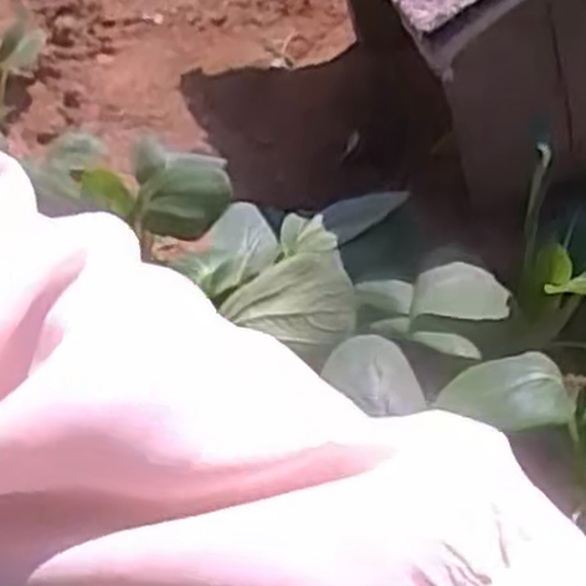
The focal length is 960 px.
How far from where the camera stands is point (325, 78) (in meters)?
0.72

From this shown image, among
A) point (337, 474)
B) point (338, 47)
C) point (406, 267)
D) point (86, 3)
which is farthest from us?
point (86, 3)

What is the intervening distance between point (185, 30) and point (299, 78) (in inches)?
4.73

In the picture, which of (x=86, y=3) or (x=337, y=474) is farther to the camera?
(x=86, y=3)

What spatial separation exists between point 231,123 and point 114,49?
0.529 ft

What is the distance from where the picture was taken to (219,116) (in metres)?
0.68

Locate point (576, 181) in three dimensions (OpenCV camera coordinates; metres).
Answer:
(0.175, -0.068, 0.572)

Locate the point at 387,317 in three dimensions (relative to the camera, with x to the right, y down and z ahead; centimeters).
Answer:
(4.4, 1.1, 44.3)

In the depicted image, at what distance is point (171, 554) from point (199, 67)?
0.56 meters

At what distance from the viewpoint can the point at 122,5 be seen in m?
0.83

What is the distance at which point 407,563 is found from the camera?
0.22 meters

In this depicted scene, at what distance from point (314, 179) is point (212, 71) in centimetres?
15.3

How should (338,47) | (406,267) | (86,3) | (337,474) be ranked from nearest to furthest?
(337,474), (406,267), (338,47), (86,3)

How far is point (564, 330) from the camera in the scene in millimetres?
498

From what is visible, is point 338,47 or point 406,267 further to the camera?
point 338,47

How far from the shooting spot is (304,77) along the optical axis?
722 millimetres

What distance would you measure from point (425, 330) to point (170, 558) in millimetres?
225

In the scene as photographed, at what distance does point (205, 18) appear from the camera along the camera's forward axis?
2.551 feet

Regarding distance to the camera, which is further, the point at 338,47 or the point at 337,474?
the point at 338,47

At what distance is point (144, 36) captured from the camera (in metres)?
0.79

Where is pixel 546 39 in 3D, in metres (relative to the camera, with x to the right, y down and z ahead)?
(0.133, -0.133, 0.482)

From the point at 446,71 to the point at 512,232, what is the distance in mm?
175

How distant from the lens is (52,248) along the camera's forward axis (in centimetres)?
24.1
